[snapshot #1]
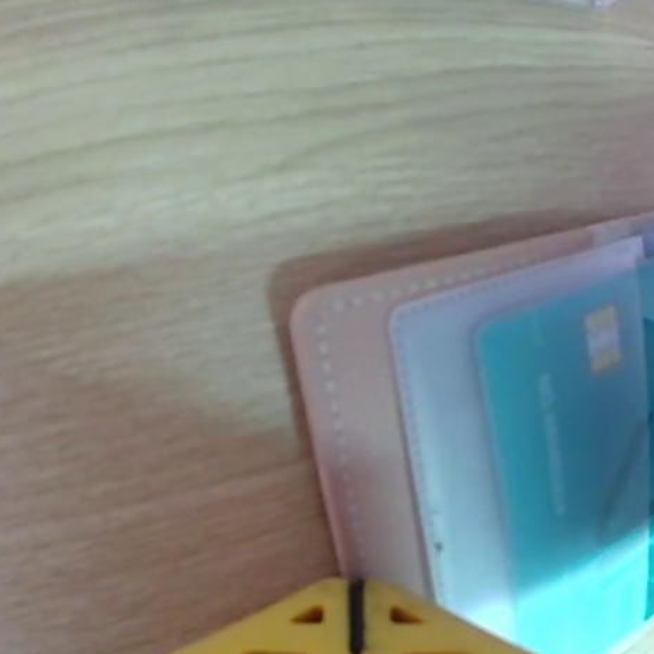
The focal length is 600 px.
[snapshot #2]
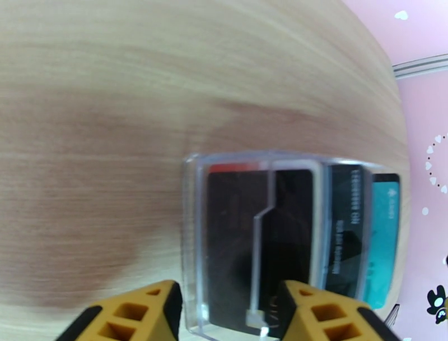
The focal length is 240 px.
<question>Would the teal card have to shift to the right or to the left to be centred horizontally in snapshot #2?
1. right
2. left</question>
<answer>2. left</answer>
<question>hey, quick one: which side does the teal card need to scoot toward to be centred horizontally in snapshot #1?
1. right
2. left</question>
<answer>2. left</answer>
